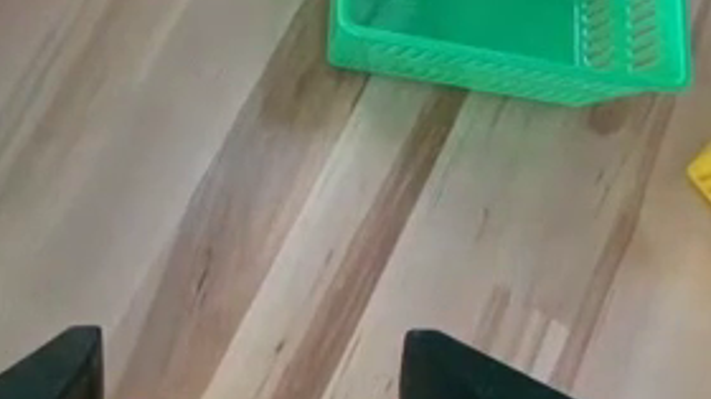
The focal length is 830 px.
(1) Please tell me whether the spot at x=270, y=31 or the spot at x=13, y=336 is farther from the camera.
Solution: The spot at x=270, y=31.
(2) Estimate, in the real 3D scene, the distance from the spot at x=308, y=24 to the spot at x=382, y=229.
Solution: 3.9 inches.
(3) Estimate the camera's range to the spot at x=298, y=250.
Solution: 13.9 inches.
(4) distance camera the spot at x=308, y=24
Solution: 15.0 inches.
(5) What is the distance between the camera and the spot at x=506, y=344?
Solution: 14.8 inches.
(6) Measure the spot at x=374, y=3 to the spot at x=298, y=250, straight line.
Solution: 4.8 inches.
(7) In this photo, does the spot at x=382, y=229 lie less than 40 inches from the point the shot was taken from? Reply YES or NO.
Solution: YES.
